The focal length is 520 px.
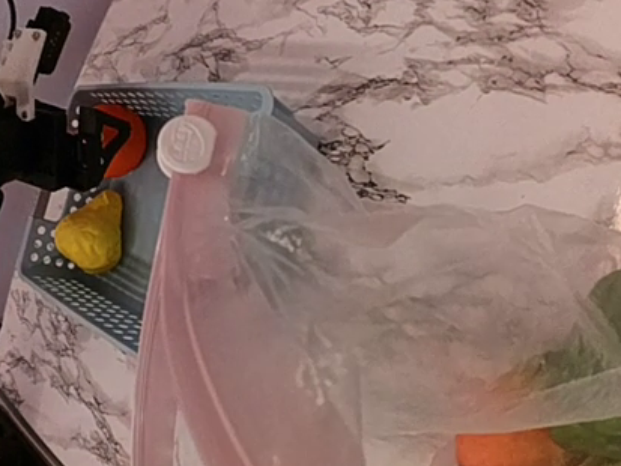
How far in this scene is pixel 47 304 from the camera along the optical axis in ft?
1.950

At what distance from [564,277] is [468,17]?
215mm

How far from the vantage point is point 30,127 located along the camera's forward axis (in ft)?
1.212

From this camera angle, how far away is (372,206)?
37.0 cm

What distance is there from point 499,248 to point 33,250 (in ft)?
1.480

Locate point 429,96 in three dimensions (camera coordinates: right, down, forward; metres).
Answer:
(0.087, -0.101, 0.368)

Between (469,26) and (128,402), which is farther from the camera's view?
(128,402)

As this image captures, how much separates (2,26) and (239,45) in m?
0.421

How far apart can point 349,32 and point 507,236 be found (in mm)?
227

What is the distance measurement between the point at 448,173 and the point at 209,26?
13.03 inches

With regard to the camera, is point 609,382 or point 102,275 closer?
point 609,382

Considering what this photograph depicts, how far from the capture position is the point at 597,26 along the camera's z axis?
30.8 cm

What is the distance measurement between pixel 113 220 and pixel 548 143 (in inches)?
15.97

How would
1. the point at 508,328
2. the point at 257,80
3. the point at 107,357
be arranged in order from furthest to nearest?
the point at 107,357 → the point at 257,80 → the point at 508,328

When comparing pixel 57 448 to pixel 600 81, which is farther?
pixel 57 448

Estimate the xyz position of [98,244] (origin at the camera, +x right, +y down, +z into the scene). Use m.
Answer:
(-0.206, 0.009, 0.477)

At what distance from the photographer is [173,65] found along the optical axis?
0.548m

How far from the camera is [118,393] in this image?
48.5 cm

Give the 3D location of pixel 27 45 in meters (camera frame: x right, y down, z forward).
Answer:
(-0.226, -0.152, 0.356)

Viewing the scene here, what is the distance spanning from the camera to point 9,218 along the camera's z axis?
71.6 cm

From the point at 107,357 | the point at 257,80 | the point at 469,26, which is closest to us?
the point at 469,26

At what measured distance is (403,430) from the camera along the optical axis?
295mm

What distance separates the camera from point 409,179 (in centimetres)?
36.3
